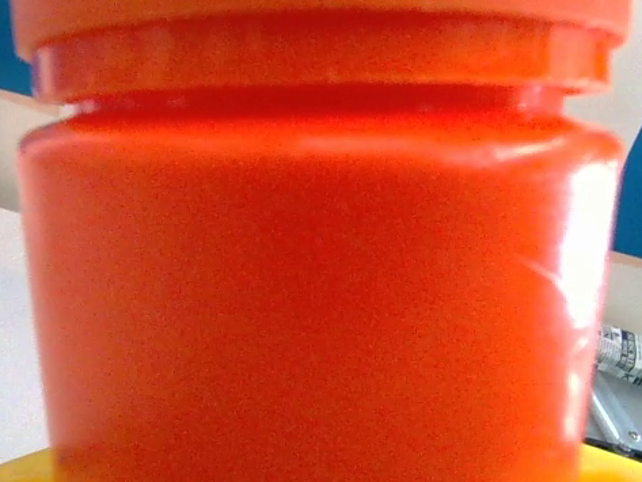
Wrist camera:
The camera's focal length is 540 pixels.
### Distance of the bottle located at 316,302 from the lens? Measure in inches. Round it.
2

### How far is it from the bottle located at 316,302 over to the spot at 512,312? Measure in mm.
18

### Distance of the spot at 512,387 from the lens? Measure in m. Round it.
0.05

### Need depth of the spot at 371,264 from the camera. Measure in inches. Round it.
2

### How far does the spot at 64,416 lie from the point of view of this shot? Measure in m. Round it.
0.06

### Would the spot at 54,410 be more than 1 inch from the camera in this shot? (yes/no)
Yes

